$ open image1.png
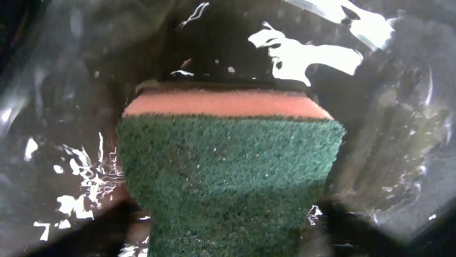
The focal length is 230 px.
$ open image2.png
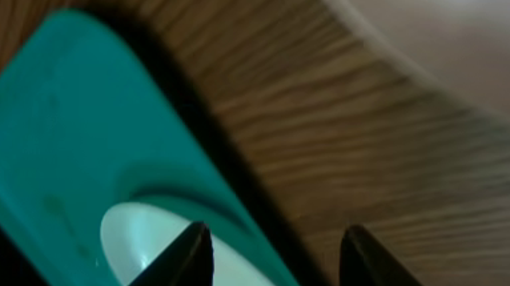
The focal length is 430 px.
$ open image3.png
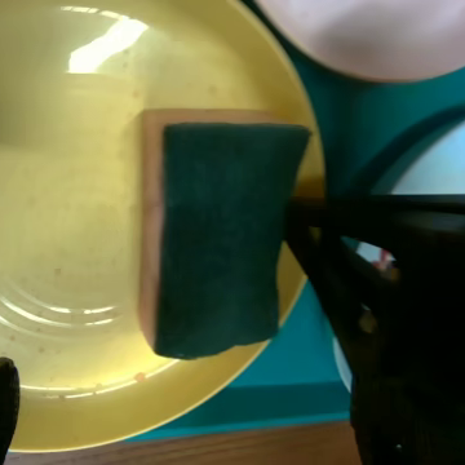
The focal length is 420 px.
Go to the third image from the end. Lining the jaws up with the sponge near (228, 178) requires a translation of 0.0 in to the right and 1.1 in up.
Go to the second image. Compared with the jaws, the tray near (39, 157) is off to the left.
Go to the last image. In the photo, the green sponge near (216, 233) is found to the right of the gripper.
